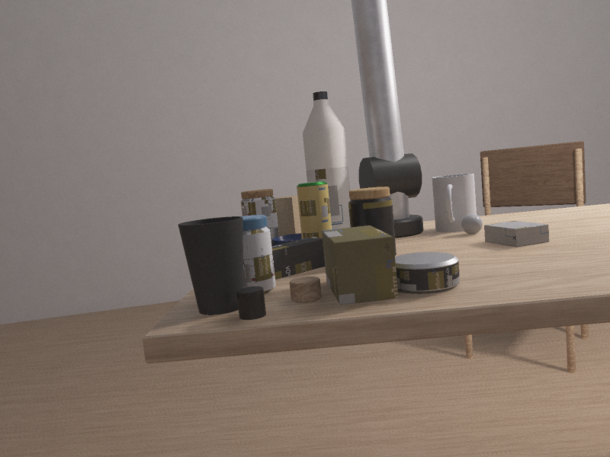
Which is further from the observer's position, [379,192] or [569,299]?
[379,192]

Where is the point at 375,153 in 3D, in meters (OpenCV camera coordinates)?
(0.147, -0.157, 1.045)

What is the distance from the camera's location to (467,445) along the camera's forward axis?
1.465 meters

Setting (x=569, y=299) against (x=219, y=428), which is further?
(x=219, y=428)

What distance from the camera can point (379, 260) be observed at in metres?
0.567

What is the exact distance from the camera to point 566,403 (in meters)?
1.646

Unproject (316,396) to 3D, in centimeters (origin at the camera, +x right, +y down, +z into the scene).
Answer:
(4.4, 63.0, 187.5)

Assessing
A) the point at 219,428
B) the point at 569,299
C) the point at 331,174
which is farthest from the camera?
the point at 219,428

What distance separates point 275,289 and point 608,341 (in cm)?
199.2

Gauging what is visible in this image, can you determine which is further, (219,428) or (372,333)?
(219,428)

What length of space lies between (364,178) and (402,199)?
0.091 meters

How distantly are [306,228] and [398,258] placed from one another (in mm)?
247

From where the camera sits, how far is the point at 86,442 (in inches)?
66.86

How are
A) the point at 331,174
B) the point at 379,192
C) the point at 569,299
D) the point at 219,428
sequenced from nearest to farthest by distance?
1. the point at 569,299
2. the point at 379,192
3. the point at 331,174
4. the point at 219,428

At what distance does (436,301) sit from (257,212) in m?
0.566

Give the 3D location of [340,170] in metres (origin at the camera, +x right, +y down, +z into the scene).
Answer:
(0.072, -0.117, 1.013)

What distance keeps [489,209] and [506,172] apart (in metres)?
0.183

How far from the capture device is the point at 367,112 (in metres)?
1.049

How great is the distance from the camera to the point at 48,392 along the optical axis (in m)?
2.165

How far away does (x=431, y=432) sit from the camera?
1.553m

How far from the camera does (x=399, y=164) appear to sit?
1.032 m

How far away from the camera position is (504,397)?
172.2cm

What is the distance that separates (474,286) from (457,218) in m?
0.450
